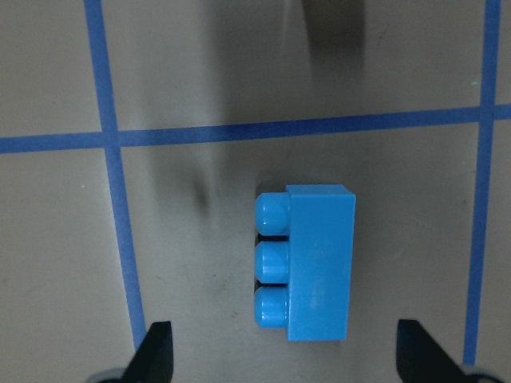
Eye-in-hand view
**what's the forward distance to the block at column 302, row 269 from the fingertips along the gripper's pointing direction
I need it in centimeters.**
3.5

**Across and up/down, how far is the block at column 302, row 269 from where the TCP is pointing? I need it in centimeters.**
right 1.1, up 1.4

